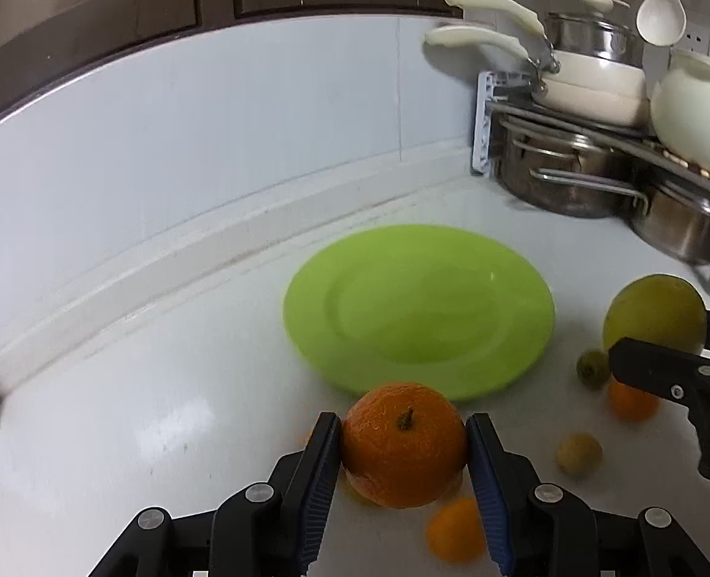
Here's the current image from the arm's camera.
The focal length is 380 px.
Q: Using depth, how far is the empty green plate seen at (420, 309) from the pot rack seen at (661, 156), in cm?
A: 32.2 cm
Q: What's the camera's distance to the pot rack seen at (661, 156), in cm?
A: 29.2 cm
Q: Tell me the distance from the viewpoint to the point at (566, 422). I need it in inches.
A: 8.2 in
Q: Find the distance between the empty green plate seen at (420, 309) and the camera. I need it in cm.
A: 30.5 cm
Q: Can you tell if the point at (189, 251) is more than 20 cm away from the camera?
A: Yes
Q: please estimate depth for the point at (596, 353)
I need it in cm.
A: 22.3 cm
